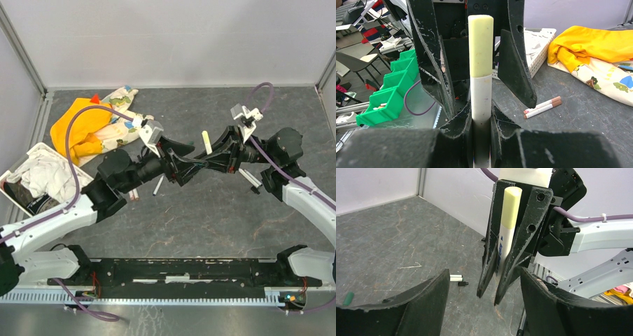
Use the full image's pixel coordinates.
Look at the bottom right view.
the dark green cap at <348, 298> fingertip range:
15.2 in
